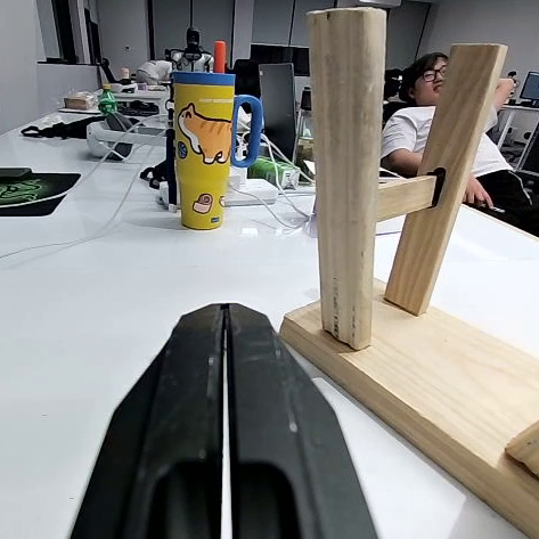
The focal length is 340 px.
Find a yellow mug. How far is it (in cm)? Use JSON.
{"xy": [206, 105], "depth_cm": 43.9}
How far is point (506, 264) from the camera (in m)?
0.465
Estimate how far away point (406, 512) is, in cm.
18.7
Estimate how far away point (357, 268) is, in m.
0.227
